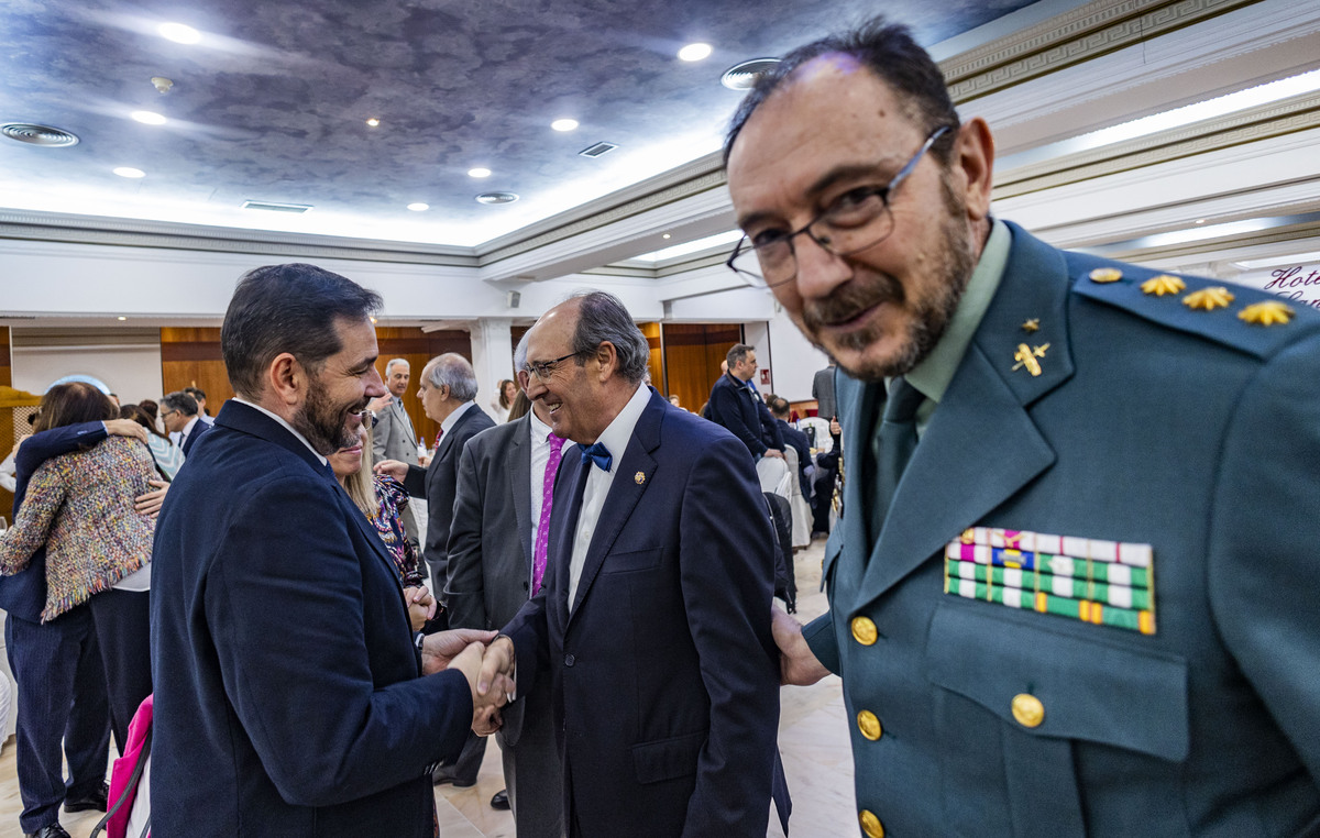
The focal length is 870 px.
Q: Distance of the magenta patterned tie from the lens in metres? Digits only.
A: 2.09
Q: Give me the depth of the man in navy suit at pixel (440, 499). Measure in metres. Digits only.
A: 2.69
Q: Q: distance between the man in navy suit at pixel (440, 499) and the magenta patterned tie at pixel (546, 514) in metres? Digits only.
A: 0.73
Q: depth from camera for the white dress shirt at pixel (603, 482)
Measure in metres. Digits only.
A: 1.56
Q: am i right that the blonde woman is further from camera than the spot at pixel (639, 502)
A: yes
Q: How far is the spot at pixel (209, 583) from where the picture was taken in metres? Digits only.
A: 1.11
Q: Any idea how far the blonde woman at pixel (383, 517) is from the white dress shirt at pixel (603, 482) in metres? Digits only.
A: 0.94
